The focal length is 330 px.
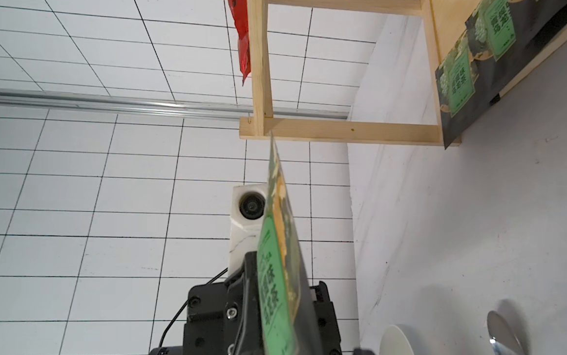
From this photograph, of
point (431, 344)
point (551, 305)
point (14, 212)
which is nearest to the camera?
point (551, 305)

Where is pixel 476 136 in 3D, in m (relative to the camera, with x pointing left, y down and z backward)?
(-0.190, -0.038, -0.309)

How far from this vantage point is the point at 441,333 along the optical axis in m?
0.36

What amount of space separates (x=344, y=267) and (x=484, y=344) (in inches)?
18.99

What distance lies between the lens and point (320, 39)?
66.8cm

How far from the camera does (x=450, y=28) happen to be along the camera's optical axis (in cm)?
32.5

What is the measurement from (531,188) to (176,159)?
75.9 centimetres

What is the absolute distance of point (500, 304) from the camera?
0.865 feet

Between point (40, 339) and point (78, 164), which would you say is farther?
point (78, 164)

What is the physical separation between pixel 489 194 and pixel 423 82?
195 millimetres

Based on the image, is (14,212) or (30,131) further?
(30,131)

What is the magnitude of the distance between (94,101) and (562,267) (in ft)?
3.17

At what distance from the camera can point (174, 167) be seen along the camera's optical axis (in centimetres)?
83.3

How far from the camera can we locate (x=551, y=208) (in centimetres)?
21.7

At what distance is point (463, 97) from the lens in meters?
0.28

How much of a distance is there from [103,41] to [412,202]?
26.46 inches

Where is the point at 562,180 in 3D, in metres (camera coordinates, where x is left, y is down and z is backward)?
(-0.191, 0.002, -0.210)

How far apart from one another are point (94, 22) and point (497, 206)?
73.5 cm

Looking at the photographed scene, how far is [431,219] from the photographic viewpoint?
0.39 m

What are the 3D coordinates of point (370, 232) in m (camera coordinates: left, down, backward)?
(-0.172, 0.102, -0.631)

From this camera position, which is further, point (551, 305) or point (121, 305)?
point (121, 305)

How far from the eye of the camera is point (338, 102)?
2.778ft

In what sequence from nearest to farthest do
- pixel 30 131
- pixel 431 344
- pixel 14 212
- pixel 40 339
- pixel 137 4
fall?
pixel 431 344 < pixel 137 4 < pixel 40 339 < pixel 14 212 < pixel 30 131
